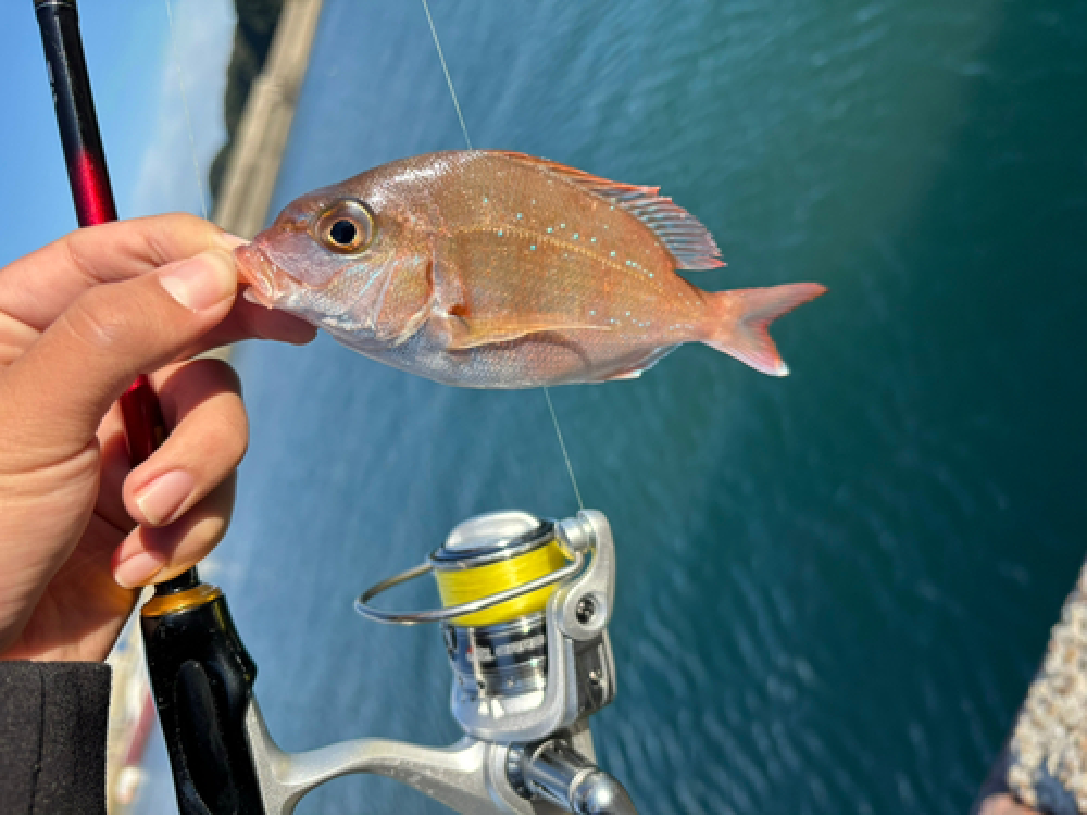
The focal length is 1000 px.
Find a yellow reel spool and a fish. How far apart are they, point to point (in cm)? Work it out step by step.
Yellow reel spool: at (501, 581), depth ≈ 33.1 cm
Fish: at (505, 272), depth ≈ 23.1 cm
Gap in the image plane ≈ 8.9 cm
Depth gap = 33.1 − 23.1 = 10.0 cm
Distance = √(gap in the image plane² + depth gap²) = √(8.9² + 10.0²) = 13.4 cm
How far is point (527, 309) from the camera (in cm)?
23.3
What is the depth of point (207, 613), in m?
0.282
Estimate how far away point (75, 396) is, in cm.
22.6
